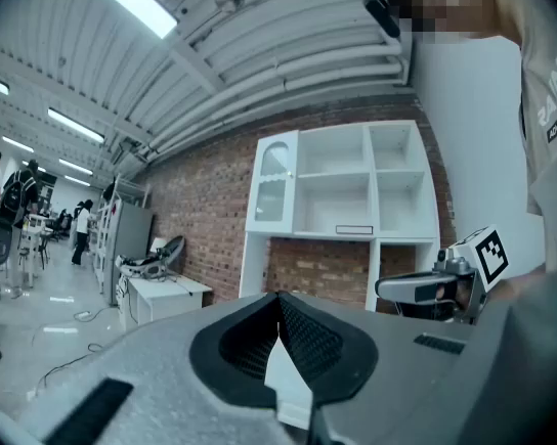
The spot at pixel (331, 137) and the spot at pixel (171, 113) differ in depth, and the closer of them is the spot at pixel (331, 137).
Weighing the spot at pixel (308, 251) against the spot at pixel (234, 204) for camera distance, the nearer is the spot at pixel (308, 251).
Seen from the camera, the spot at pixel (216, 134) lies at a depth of 5.9 ft.
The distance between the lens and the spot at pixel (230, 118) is 4.9 ft.
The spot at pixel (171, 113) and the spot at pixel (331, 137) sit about 7.8 ft from each other.
